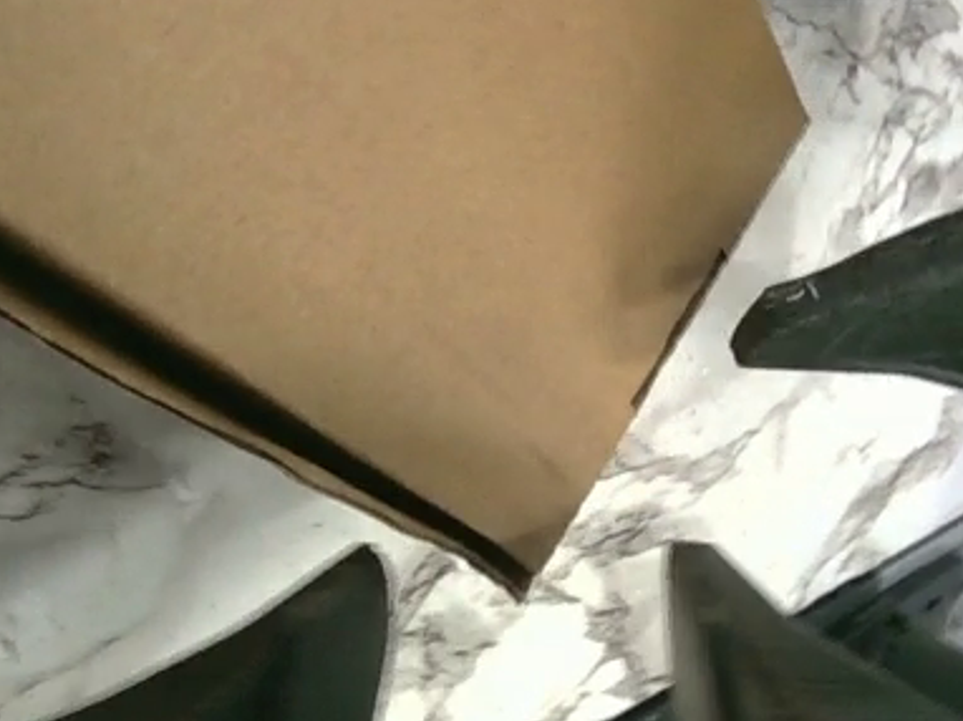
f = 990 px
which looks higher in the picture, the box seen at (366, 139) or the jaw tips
In the picture, the box seen at (366, 139) appears higher than the jaw tips.
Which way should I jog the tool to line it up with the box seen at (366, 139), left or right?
Looks like left.
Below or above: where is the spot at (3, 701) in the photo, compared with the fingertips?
In the photo, the spot at (3, 701) is below the fingertips.
